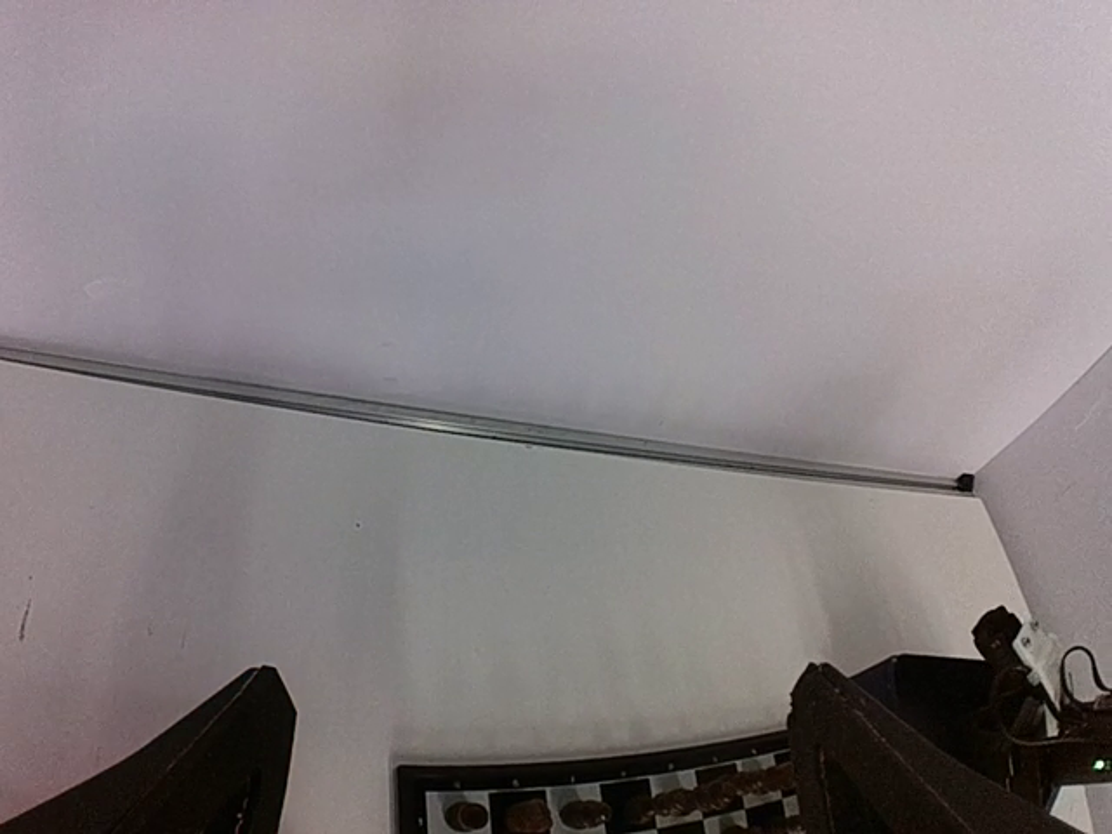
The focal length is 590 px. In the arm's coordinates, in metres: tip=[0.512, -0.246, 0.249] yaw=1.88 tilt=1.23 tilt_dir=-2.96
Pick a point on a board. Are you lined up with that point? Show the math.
Board: pixel (430, 789)
Spot straight below the gripper: (375, 805)
Offset right in the image ≈ 0.025 m
Offset up in the image ≈ 0.011 m
Image right, in the arm's axes = (cos(yaw), sin(yaw)) = (cos(1.88), sin(1.88)) = (-0.304, 0.953)
Image up, in the arm's axes = (-sin(yaw), cos(yaw)) = (-0.953, -0.304)
Move = offset right · image right + offset up · image up = 0.025 · (-0.304, 0.953) + 0.011 · (-0.953, -0.304) = (-0.018, 0.020) m
Goal = tip + move = (0.512, -0.246) + (-0.018, 0.020) = (0.494, -0.226) m
Length of the move = √((-0.018)² + 0.020²) = 0.027 m
Lined up (within 0.02 m)? 0.027 ≥ 0.02, so no
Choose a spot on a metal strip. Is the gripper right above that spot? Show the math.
Metal strip: pixel (240, 391)
Spot straight below the gripper: (375, 805)
Offset right in the image ≈ -0.144 m
Offset up in the image ≈ 0.258 m
Image right, in the arm's axes = (cos(yaw), sin(yaw)) = (cos(1.88), sin(1.88)) = (-0.304, 0.953)
Image up, in the arm's axes = (-sin(yaw), cos(yaw)) = (-0.953, -0.304)
Move = offset right · image right + offset up · image up = -0.144 · (-0.304, 0.953) + 0.258 · (-0.953, -0.304) = (-0.202, -0.216) m
Goal = tip + move = (0.512, -0.246) + (-0.202, -0.216) = (0.310, -0.462) m
Length of the move = √((-0.202)² + (-0.216)²) = 0.296 m
Lined up (within 0.02 m)? 0.296 ≥ 0.02, so no
